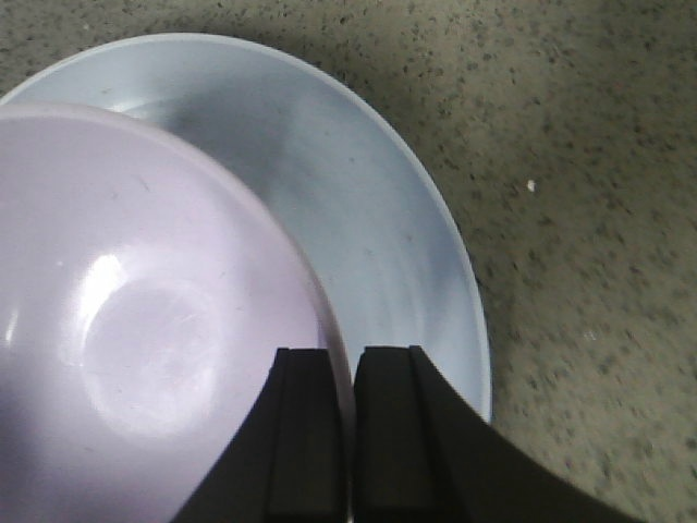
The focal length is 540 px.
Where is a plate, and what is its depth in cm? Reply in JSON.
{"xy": [352, 195], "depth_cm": 18.2}
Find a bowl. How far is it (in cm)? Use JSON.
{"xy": [156, 288], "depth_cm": 16.4}
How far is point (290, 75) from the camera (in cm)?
18.1
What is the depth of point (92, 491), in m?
0.158
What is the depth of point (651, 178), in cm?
17.7
